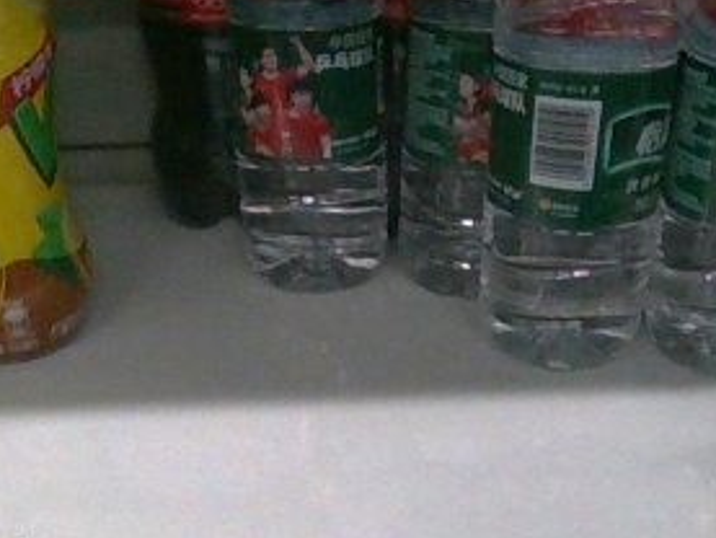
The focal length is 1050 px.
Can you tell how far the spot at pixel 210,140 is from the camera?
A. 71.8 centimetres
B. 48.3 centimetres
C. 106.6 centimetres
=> B
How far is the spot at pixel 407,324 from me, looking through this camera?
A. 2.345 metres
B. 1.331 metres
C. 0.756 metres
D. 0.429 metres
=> D
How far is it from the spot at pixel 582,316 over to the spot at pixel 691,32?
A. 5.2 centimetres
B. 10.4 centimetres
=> B
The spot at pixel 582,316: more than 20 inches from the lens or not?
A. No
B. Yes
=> A
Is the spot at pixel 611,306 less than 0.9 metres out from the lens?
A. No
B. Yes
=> B
